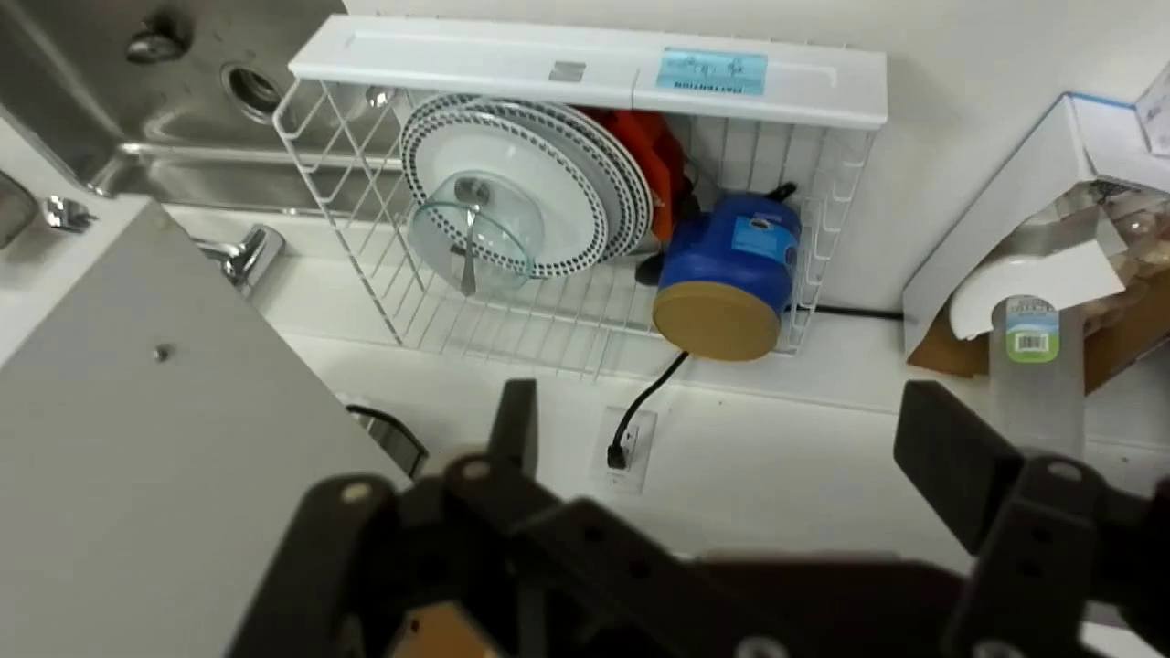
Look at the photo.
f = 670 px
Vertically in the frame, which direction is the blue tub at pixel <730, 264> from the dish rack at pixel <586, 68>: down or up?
Down.

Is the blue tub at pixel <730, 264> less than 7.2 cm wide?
No.

